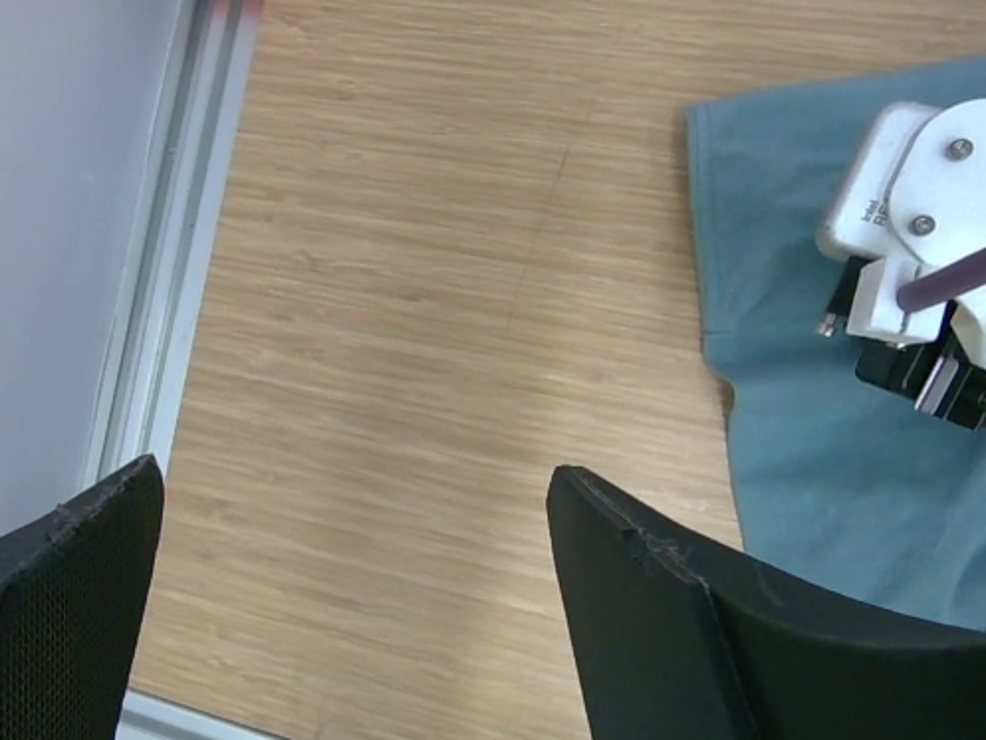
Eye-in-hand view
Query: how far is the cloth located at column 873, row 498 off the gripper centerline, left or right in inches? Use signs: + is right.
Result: +9.1
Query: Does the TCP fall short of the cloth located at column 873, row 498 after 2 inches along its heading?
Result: yep
